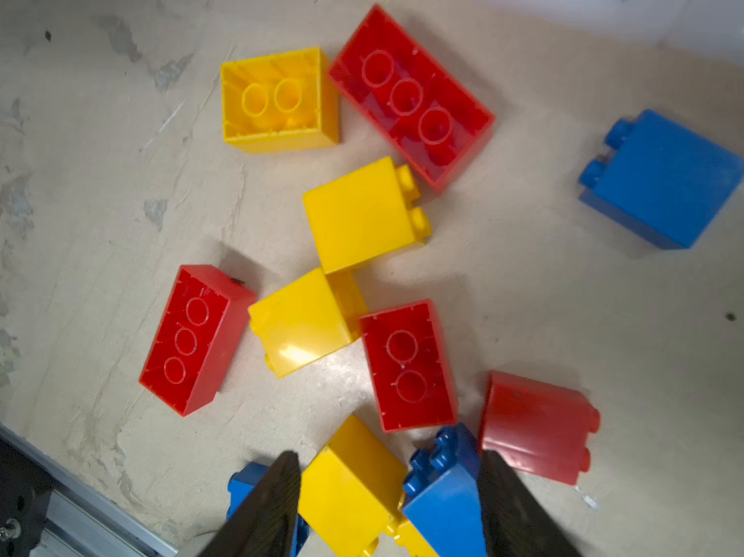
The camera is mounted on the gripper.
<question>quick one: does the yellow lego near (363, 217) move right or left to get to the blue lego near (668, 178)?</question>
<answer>right</answer>
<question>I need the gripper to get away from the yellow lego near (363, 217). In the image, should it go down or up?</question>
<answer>down</answer>
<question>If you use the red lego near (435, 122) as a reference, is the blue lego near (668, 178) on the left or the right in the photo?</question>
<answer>right</answer>
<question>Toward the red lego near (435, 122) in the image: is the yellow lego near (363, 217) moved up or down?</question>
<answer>up</answer>
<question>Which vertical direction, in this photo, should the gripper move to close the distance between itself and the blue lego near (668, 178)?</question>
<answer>up</answer>
